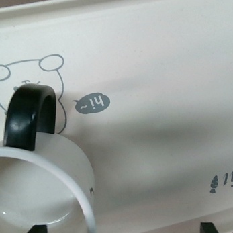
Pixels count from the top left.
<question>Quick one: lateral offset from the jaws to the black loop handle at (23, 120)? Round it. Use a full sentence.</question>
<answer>The off-center distance of the black loop handle at (23, 120) from the gripper centerline is 5 cm left.</answer>
